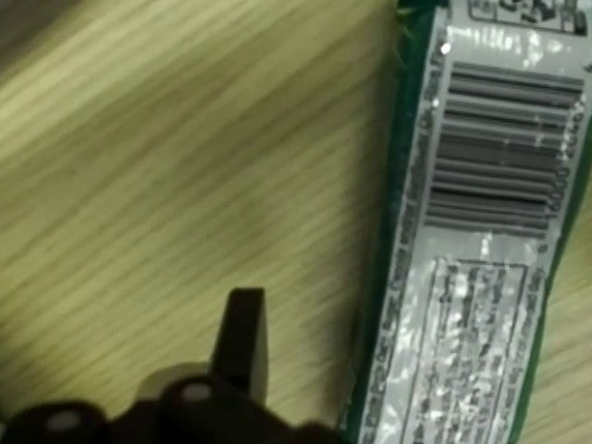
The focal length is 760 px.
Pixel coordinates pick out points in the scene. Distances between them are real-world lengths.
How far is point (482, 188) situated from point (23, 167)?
10.5cm

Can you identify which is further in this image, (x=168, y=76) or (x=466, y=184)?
(x=168, y=76)

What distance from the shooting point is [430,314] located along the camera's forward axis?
15.2 centimetres

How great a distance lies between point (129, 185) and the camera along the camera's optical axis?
7.07 inches

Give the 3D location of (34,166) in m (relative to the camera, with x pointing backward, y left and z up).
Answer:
(-0.178, 0.060, 0.013)

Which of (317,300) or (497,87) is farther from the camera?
(317,300)

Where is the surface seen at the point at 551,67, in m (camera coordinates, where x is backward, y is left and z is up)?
(-0.136, -0.046, 0.028)

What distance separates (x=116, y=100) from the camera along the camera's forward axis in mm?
173

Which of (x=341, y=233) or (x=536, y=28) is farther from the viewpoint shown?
(x=341, y=233)

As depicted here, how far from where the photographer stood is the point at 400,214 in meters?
0.147

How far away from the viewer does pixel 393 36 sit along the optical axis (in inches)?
6.58

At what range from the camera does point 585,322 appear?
0.621 feet

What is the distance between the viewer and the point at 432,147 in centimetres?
14.2

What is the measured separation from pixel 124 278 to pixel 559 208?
0.339 ft

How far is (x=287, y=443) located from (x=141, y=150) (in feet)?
0.322

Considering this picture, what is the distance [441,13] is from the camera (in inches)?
5.28

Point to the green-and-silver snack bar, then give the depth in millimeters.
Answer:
(486, 165), 142 millimeters

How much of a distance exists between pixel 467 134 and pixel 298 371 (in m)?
0.084
